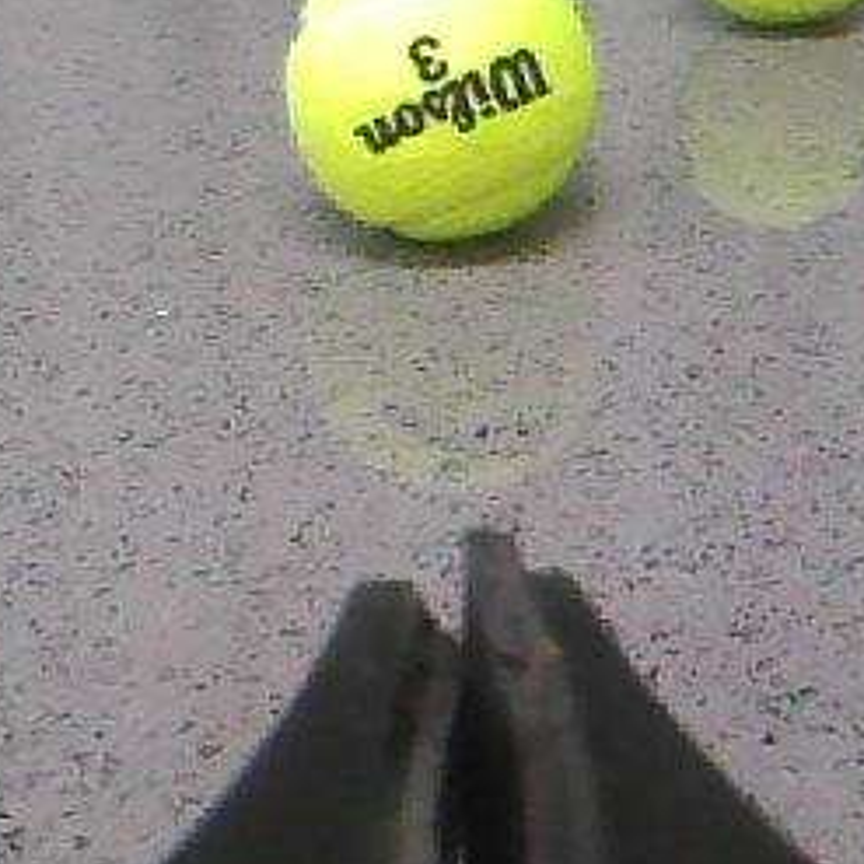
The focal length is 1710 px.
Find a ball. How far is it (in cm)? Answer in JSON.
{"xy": [438, 61], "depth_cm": 35.8}
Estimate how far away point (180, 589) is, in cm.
27.4
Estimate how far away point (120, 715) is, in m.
0.245
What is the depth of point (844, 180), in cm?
41.5
